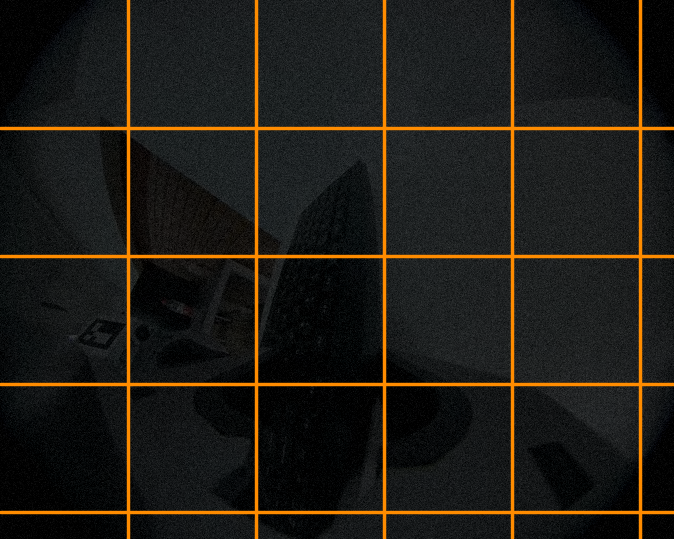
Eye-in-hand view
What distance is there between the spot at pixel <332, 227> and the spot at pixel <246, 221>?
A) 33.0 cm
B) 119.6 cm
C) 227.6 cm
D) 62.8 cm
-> D
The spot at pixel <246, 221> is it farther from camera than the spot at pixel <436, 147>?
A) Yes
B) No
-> A
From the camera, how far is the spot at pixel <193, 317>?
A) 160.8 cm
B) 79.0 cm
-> B
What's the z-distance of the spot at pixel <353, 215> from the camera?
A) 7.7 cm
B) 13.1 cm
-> B
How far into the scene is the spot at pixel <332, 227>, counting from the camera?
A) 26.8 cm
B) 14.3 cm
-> B
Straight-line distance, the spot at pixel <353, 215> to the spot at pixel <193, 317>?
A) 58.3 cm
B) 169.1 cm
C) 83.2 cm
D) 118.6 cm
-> D
